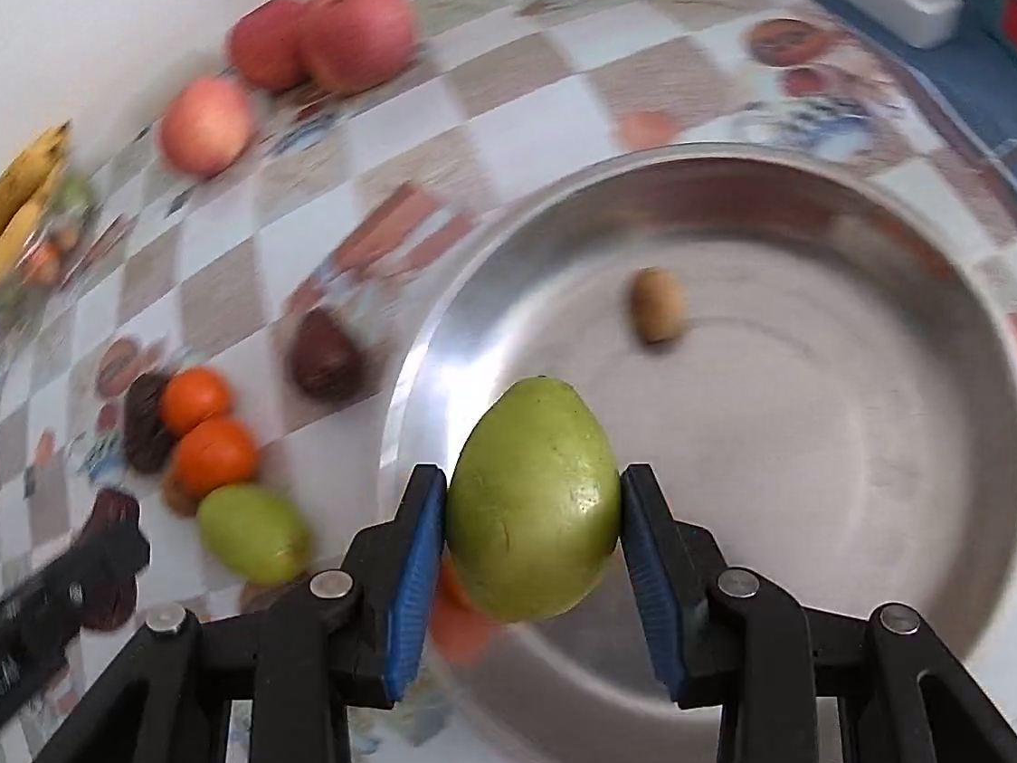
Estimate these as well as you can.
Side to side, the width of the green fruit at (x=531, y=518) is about 3.5 cm.
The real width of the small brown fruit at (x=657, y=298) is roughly 2.1 cm.
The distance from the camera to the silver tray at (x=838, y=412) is 18.5 cm.
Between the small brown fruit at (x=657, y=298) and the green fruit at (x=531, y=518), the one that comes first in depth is the green fruit.
